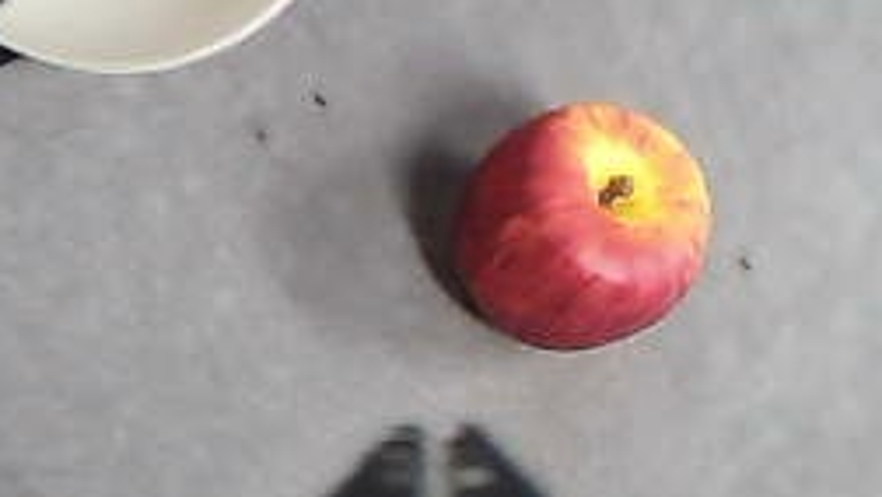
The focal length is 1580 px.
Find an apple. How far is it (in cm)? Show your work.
Position in the image: (586, 225)
Edge pixels: (491, 320), (674, 137)
Size in the image = sqrt((674 - 491)**2 + (320 - 137)**2) = 259 px
True size ~ 7.6 cm
Distance = focal length * true size / size in the image = 1580 * 7.6 / 259 = 46.4 cm
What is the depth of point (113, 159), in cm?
44.8
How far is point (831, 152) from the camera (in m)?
0.589
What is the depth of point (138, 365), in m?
0.427
